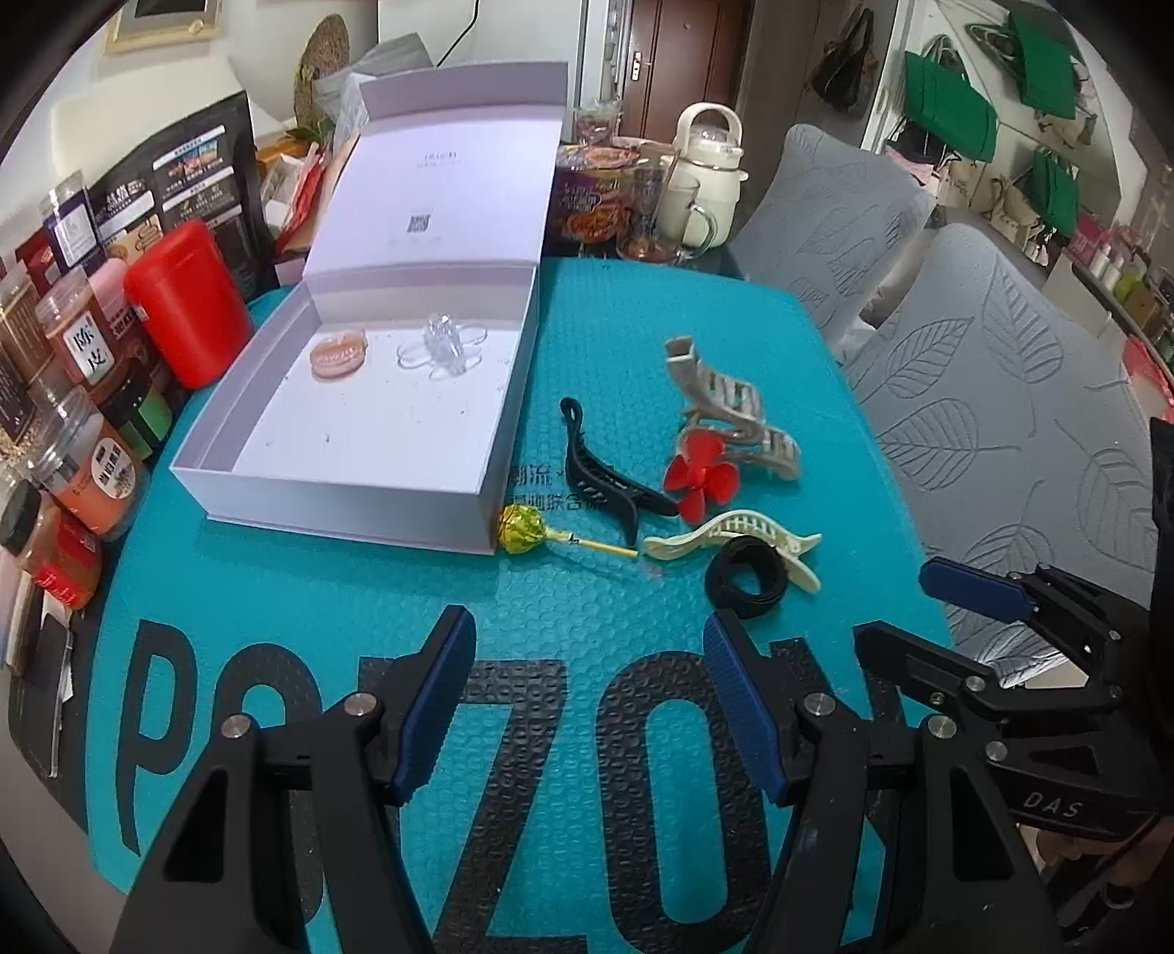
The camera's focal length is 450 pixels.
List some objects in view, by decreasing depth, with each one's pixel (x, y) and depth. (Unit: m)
1. white thermos jug: [712, 155]; 0.395 m
2. clear plastic hair clip: [448, 347]; 0.322 m
3. white cardboard box: [439, 204]; 0.319 m
4. pink oval object: [339, 357]; 0.313 m
5. red propeller: [699, 471]; 0.260 m
6. black hair clip: [599, 485]; 0.256 m
7. black ring: [767, 564]; 0.237 m
8. yellow lollipop: [521, 528]; 0.233 m

